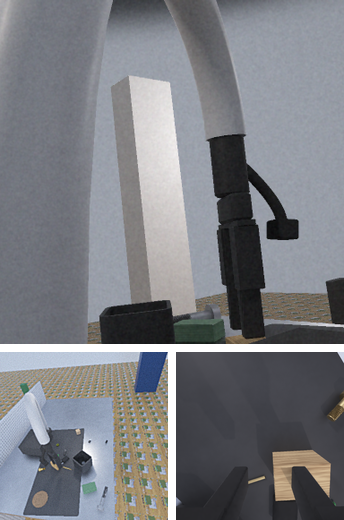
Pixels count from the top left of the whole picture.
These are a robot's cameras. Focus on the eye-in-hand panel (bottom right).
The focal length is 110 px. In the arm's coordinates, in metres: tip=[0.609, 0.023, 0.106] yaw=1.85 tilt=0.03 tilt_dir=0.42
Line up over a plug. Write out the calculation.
Plug: at (284, 510)
Spot straight below the gripper: (269, 458)
Offset right in the image: about 0.020 m
Offset up in the image: about -0.065 m
Image right, in the arm's axes = (cos(yaw), sin(yaw)) = (cos(1.85), sin(1.85)) = (-0.276, 0.961)
Image up, in the arm's axes = (-sin(yaw), cos(yaw)) = (-0.961, -0.276)
Move = offset right * image right + offset up * image up = 0.020 * (-0.276, 0.961) + (-0.065) * (-0.961, -0.276) = (0.057, 0.037) m
New position = tip + move = (0.609, 0.023) + (0.057, 0.037) = (0.666, 0.060) m
Length of the move = sqrt(0.057^2 + 0.037^2) = 0.068 m
Already lined up (within 0.02 m)? 0.068 >= 0.02, so no
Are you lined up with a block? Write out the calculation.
Block: at (298, 459)
Spot straight below the gripper: (269, 458)
Offset right in the image: about 0.032 m
Offset up in the image: about 0.013 m
Image right, in the arm's axes = (cos(yaw), sin(yaw)) = (cos(1.85), sin(1.85)) = (-0.276, 0.961)
Image up, in the arm's axes = (-sin(yaw), cos(yaw)) = (-0.961, -0.276)
Move = offset right * image right + offset up * image up = 0.032 * (-0.276, 0.961) + 0.013 * (-0.961, -0.276) = (-0.021, 0.027) m
New position = tip + move = (0.609, 0.023) + (-0.021, 0.027) = (0.588, 0.050) m
Length of the move = sqrt((-0.021)^2 + 0.027^2) = 0.034 m
Lined up (within 0.02 m)? 0.034 >= 0.02, so no
